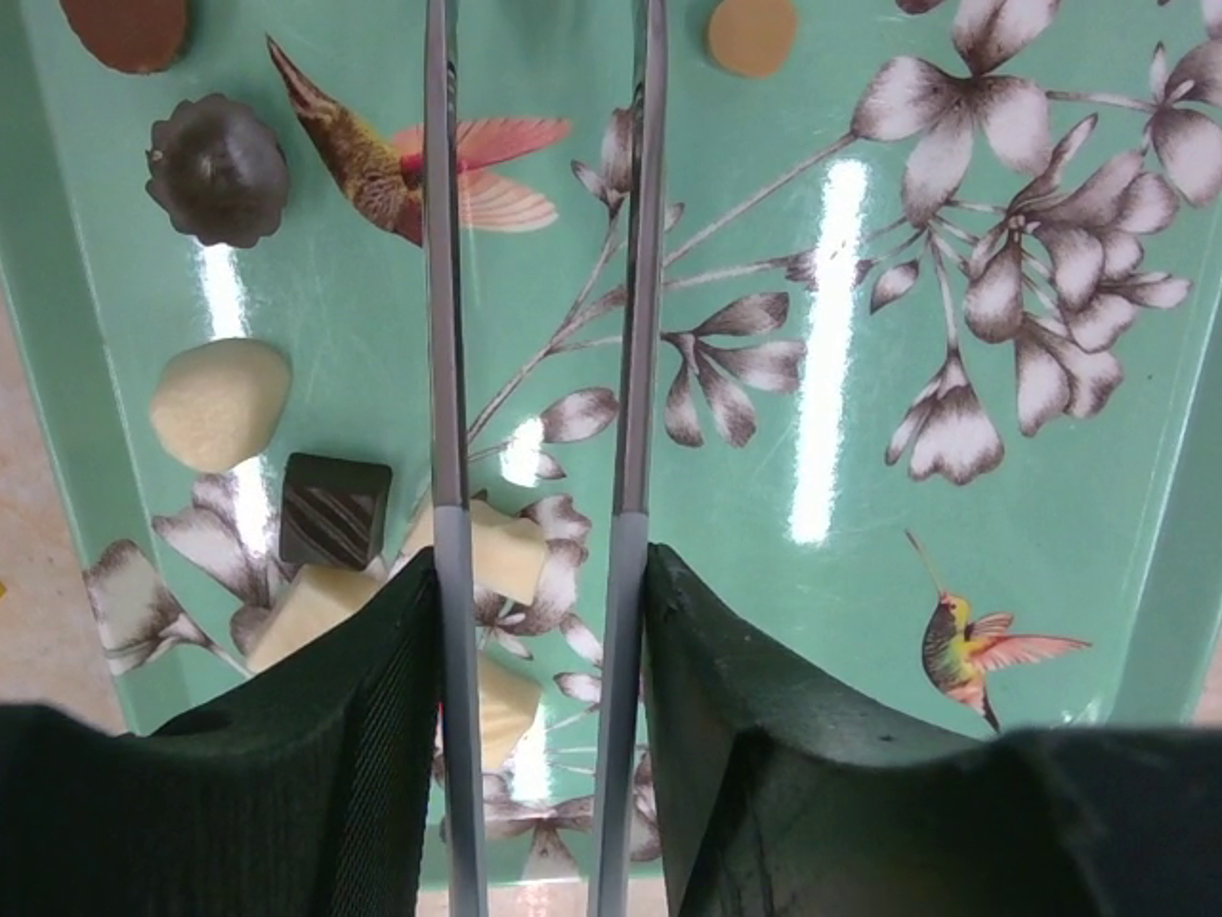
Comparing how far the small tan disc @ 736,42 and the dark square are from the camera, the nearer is the small tan disc.
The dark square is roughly 2.5 cm across.
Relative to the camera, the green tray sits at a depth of 22.0 cm.
